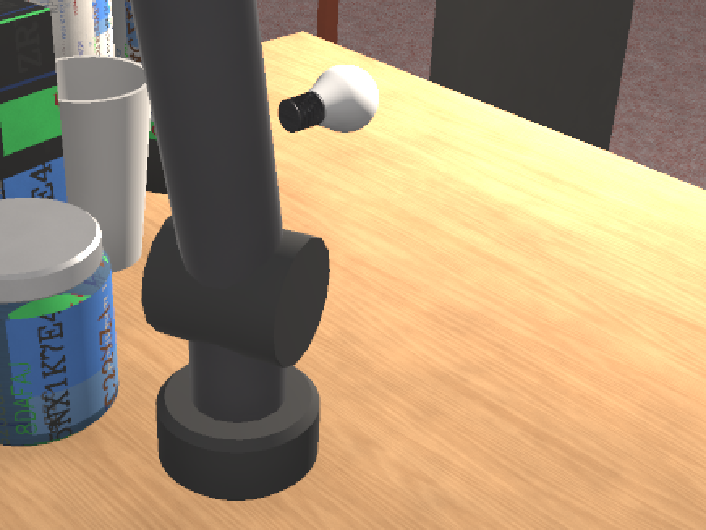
(1) What is the distance between the camera and the jar seen at x=23, y=320?
Solution: About 507 millimetres.
(2) Range to the bulb seen at x=332, y=102?
Solution: About 852 millimetres.
(3) Estimate the distance between the camera and point x=201, y=491.
Solution: About 518 millimetres.
